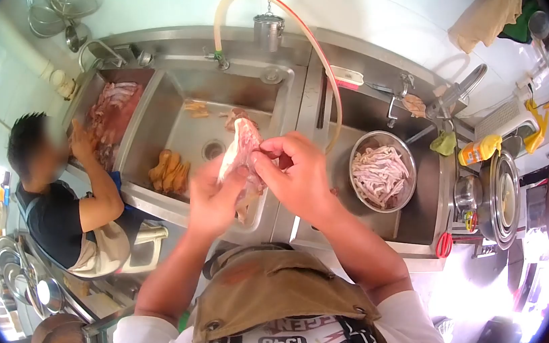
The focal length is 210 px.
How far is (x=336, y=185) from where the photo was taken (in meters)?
1.00

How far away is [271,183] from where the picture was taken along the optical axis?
0.26 m

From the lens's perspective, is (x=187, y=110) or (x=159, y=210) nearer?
(x=159, y=210)

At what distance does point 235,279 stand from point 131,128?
0.70m

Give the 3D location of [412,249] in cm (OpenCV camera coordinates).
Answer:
(49.4, 28.2, 58.3)

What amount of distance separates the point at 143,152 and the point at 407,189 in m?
1.23

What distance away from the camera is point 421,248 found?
586mm

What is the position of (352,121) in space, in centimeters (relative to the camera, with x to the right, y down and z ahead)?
(37.4, -23.5, 92.1)

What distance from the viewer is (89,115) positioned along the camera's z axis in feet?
2.61

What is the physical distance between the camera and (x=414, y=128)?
2.767 feet

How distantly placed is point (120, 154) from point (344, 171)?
101.9 centimetres

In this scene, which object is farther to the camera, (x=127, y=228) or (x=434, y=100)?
(x=127, y=228)

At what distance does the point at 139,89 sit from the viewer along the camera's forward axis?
0.87m

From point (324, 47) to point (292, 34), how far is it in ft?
0.56

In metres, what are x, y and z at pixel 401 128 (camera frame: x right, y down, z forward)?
(0.636, -0.207, 0.880)

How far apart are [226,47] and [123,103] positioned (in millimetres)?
620

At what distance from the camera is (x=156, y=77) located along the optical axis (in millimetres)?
714

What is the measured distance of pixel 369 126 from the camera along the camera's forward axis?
0.89m

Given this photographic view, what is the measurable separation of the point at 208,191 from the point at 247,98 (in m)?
0.76

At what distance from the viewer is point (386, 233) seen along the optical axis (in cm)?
90.2

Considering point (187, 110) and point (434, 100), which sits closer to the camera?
point (434, 100)
